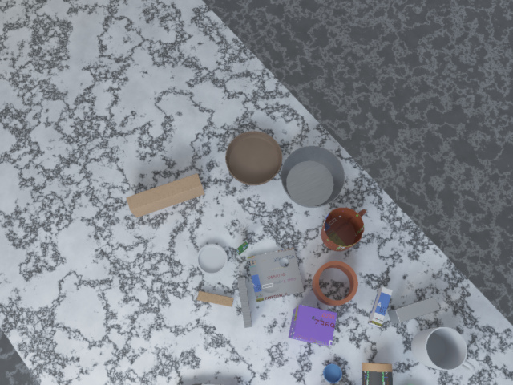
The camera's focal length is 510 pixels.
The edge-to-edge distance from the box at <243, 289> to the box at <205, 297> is 1.4 centimetres.
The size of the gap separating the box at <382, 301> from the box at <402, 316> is 1.0 centimetres.
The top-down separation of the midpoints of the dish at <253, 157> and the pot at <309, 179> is 14.4 centimetres.
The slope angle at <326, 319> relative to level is 0 deg.
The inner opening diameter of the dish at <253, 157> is 13.1 centimetres.
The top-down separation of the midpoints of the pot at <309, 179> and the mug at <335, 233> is 13.7 centimetres.
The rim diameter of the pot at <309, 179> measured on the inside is 14.3 centimetres.
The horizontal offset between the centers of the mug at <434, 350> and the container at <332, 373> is 21.9 centimetres.
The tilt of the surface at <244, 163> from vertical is 90 deg.
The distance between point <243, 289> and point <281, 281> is 9.6 centimetres.
